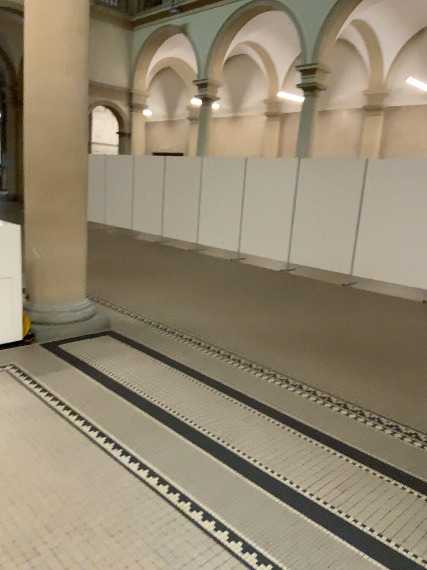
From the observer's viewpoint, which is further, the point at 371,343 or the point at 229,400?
the point at 371,343

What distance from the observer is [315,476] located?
8.07 feet

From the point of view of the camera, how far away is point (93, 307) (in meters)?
4.71

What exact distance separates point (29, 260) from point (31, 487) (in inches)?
92.3

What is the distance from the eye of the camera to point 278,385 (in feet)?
11.8

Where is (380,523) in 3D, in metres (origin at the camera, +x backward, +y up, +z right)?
(-2.14, -1.08, 0.74)

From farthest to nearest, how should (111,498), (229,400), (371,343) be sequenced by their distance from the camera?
(371,343)
(229,400)
(111,498)

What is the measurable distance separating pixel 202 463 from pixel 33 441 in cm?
94

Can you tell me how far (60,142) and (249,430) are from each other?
9.10 feet

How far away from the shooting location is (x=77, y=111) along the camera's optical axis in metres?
3.97

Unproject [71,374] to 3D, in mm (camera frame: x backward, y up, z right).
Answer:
(-3473, -661, -1045)

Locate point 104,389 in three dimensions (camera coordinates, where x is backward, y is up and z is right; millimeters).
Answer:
(-3264, -728, -754)

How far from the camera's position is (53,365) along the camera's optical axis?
11.8 feet

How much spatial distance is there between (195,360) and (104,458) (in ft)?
5.11

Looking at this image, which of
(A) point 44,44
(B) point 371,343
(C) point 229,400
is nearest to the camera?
(C) point 229,400

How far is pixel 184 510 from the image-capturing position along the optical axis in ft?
7.01

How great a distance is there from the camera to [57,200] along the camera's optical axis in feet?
13.4

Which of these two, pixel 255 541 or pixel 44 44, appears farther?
pixel 44 44

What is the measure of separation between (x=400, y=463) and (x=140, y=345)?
7.69 ft

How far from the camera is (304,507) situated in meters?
2.21

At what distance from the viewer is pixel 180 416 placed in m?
2.97

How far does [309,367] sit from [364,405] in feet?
2.38
